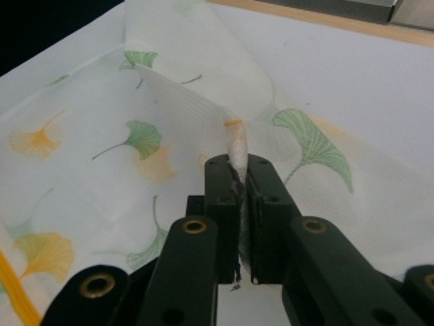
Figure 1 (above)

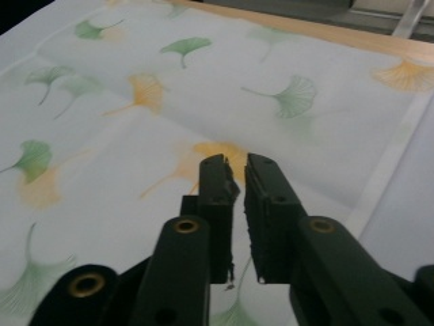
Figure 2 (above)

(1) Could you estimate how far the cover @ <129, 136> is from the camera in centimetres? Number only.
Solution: 24.7
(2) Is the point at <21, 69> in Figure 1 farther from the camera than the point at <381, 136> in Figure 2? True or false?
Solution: True
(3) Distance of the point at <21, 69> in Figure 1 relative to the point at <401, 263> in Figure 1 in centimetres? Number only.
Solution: 44.0
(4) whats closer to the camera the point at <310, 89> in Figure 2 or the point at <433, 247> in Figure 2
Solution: point at <433, 247> in Figure 2
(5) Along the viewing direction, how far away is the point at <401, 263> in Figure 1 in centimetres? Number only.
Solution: 17.2
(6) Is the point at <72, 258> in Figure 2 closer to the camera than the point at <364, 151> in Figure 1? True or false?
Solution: True
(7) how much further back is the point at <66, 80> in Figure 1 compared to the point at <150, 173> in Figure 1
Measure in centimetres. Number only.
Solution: 9.7
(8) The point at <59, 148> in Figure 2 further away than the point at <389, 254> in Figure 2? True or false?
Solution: True
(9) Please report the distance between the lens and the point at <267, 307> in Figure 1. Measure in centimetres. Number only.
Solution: 16.6
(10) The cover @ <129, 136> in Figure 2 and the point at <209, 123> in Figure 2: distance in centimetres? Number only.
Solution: 6.8
